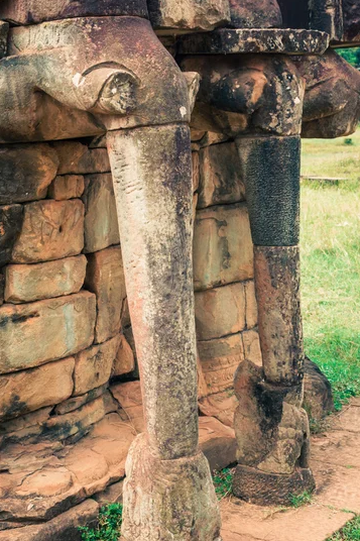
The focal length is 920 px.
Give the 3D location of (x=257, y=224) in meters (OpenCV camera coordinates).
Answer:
(0.42, -0.25, 4.94)

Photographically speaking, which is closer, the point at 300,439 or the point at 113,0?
the point at 113,0

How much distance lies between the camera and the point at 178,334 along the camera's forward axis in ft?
12.6

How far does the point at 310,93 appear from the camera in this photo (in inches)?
217

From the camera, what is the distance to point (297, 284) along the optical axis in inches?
194

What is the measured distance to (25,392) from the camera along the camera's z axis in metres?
4.70

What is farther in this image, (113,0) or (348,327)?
(348,327)

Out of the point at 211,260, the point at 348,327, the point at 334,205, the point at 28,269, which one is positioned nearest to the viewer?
the point at 28,269

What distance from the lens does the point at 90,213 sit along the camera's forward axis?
5.02 metres

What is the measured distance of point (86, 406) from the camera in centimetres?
514

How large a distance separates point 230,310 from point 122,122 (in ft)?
8.77

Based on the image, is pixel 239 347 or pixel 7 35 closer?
pixel 7 35

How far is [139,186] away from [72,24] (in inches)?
28.5

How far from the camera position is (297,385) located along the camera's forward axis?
16.2 ft

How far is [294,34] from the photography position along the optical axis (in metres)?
4.64

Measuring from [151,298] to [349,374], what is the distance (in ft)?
12.7

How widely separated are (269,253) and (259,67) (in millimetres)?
970

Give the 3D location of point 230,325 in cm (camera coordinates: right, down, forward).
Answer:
(34, 38, 627)

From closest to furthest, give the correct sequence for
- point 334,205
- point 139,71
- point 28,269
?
1. point 139,71
2. point 28,269
3. point 334,205

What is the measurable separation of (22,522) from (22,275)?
121cm

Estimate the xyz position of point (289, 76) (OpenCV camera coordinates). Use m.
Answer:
(0.57, -1.01, 4.78)

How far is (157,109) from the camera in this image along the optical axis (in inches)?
148

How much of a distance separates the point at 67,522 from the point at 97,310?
119 cm
